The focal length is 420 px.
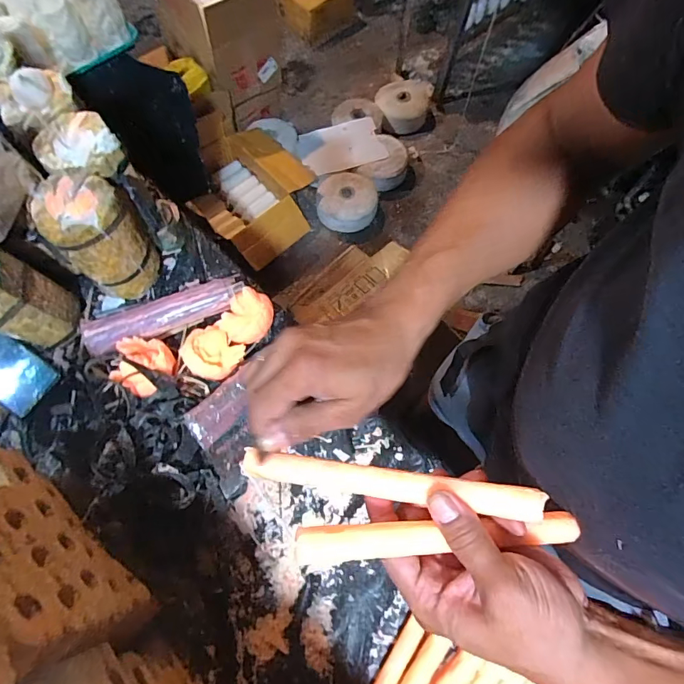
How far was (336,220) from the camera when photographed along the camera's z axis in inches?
56.43

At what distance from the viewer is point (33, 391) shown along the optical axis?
0.542 m

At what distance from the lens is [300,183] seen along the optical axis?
1.401m

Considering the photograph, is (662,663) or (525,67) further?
(525,67)

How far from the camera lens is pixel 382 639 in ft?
1.531

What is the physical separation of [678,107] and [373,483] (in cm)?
26.5

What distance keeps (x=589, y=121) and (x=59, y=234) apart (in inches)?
20.40

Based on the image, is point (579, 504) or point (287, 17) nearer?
point (579, 504)

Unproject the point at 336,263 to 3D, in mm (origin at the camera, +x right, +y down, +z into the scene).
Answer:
(-17, -220, 1174)

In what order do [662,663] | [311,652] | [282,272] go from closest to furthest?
1. [662,663]
2. [311,652]
3. [282,272]

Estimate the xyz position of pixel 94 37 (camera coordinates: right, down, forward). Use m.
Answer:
(-0.451, -0.555, 0.767)

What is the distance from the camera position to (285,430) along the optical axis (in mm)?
286

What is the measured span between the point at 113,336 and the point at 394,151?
1.303 m

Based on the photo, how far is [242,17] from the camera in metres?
1.211

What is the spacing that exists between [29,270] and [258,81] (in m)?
1.205

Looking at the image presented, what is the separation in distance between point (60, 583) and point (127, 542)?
0.516ft

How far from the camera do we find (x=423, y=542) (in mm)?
258

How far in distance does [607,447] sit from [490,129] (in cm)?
168.0

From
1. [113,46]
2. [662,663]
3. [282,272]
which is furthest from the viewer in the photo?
[282,272]

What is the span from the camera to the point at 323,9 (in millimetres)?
1704

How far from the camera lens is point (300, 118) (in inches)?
64.98

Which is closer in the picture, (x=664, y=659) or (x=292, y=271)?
(x=664, y=659)

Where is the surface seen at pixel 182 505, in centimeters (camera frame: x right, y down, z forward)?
(-17.3, 17.7, 45.5)
